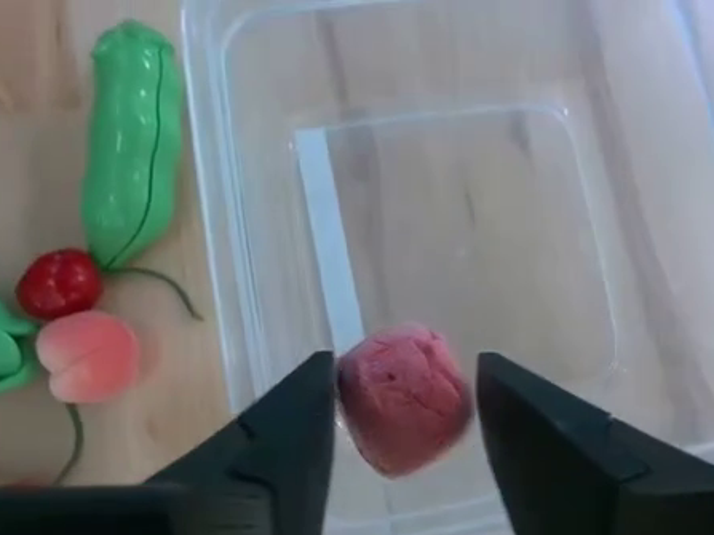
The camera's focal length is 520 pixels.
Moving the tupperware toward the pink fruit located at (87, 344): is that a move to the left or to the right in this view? left
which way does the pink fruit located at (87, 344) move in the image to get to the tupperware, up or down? up
